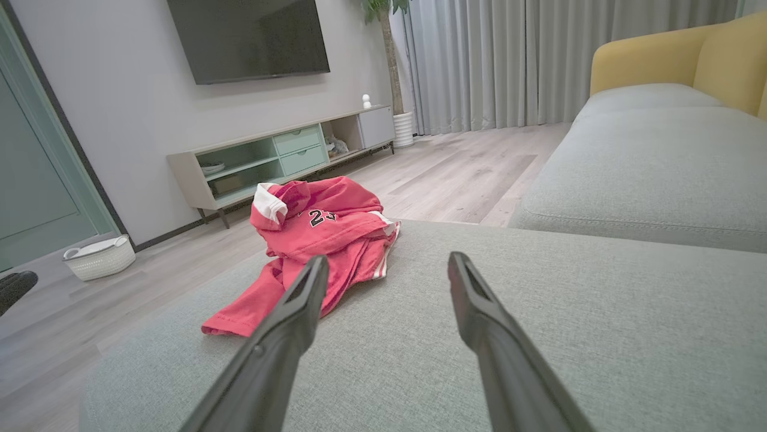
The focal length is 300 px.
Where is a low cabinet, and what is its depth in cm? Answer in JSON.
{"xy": [281, 156], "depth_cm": 215.5}
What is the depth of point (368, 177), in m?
2.47
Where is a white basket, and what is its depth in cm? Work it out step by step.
Location: (99, 258)
Opposite edges: (95, 242), (104, 277)
Apparent size = sqrt((104 - 95)^2 + (277 - 242)^2) = 36 px
True size: about 20.1 cm
Depth = focal length * true size / apparent size = 300 * 20.1 / 36 = 167.5 cm
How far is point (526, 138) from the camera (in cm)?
267.9
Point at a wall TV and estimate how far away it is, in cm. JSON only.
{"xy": [251, 36], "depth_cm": 211.5}
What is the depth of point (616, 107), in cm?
126.3
